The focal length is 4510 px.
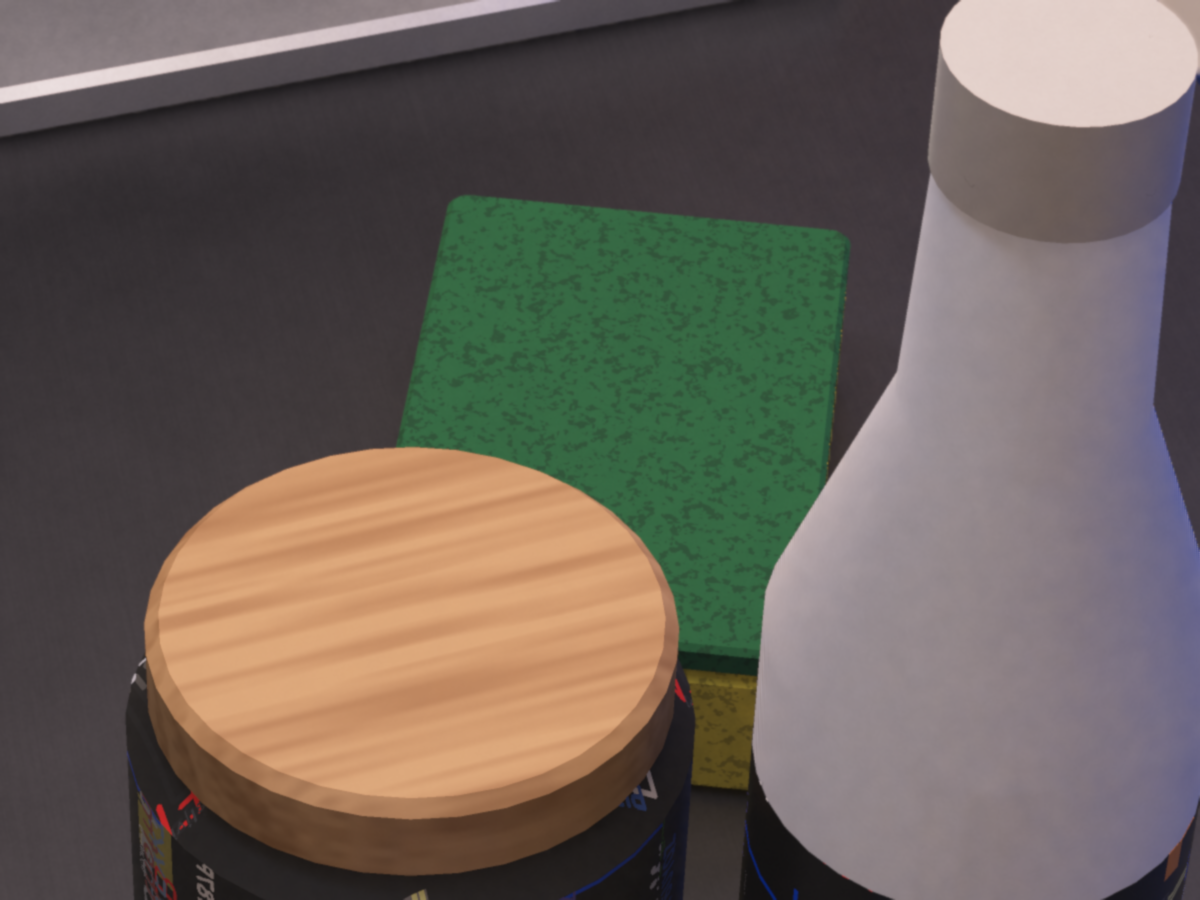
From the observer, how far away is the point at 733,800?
0.752 metres

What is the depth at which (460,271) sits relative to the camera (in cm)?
80.1

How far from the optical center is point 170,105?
0.887 m

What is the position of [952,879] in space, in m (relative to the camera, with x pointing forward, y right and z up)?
(0.575, 0.045, -0.055)

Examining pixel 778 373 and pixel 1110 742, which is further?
pixel 778 373

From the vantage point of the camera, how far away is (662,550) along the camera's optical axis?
29.46 inches

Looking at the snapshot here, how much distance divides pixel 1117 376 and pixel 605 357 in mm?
251

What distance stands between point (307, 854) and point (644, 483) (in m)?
0.163

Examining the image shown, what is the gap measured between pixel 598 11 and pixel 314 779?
332 mm

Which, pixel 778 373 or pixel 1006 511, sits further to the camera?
pixel 778 373

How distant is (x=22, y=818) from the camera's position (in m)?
0.743

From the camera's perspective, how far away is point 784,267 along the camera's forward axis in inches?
31.70

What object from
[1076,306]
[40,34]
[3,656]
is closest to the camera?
[1076,306]

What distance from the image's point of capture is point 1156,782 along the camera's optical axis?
22.55 inches

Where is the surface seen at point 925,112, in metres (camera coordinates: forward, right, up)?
(0.896, 0.065, 0.067)

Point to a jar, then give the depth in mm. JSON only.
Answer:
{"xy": [410, 694], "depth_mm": 619}

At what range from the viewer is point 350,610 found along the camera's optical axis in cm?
63.1

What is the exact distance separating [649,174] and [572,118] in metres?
0.023
